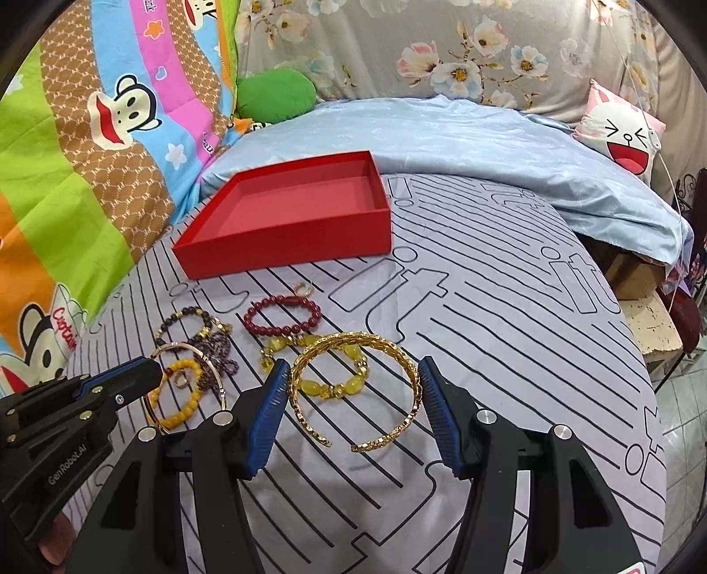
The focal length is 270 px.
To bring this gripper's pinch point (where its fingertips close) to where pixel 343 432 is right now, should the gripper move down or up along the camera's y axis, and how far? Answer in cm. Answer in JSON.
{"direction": "down", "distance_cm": 4.9}

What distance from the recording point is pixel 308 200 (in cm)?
39.1

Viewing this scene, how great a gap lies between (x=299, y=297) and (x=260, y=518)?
183mm

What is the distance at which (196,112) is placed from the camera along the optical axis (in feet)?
1.571

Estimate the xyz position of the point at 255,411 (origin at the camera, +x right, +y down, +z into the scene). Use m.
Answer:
(-0.032, 0.036, 0.078)

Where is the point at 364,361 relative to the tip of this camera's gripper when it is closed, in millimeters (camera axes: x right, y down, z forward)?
(6, 9, 61)

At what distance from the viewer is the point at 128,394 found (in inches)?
3.90

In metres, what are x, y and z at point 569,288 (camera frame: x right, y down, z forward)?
(0.217, -0.009, 0.214)

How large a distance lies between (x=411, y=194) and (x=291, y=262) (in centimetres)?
21.0

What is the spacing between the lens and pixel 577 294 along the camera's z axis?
0.206m

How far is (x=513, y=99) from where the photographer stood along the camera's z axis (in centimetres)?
79.7

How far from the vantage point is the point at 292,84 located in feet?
2.797

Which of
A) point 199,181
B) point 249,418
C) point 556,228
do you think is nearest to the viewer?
point 249,418

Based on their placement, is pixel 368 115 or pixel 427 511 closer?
pixel 427 511

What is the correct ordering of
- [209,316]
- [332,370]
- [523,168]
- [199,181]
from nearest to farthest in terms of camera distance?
1. [332,370]
2. [209,316]
3. [523,168]
4. [199,181]

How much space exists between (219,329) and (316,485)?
161mm

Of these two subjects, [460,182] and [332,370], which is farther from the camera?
[460,182]

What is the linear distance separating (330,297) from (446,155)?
0.354 meters

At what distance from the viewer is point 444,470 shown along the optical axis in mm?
133

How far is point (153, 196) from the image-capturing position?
37.5 cm

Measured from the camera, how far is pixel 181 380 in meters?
0.195

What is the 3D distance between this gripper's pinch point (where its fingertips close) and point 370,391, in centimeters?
5.6

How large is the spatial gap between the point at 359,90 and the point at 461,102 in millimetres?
441

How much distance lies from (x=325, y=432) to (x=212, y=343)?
0.130m

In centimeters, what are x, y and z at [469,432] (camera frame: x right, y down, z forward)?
(3.3, 3.9, 6.8)

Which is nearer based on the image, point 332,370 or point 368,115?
point 332,370

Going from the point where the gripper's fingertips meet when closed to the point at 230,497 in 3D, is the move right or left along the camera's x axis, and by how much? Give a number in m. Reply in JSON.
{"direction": "left", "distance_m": 0.029}
